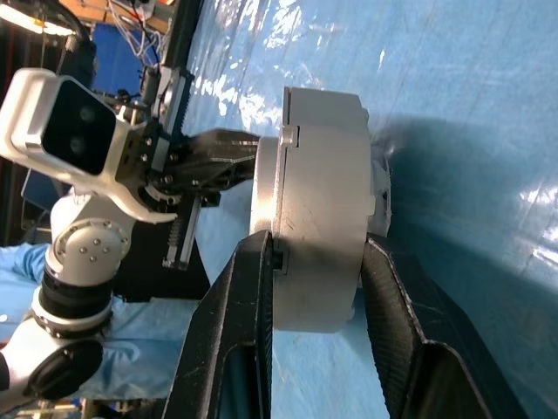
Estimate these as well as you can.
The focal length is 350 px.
Operator: Could you work out the distance between the surface at (542,46) and the surface at (379,343) in cm?
Robot: 9.4 cm.
Operator: Could you work out the distance between the surface at (459,326) and the closed motor housing at (323,227) in cm?
Robot: 3.7 cm.
Operator: Could you work out the distance between the surface at (448,17) and the surface at (252,146) in cm?
Robot: 9.0 cm.
Operator: Could you work out the distance between the surface at (298,314) and the surface at (342,105) in cm?
Robot: 6.4 cm.
Operator: is the camera less than 6.2 cm away from the closed motor housing at (323,227)
Robot: No.
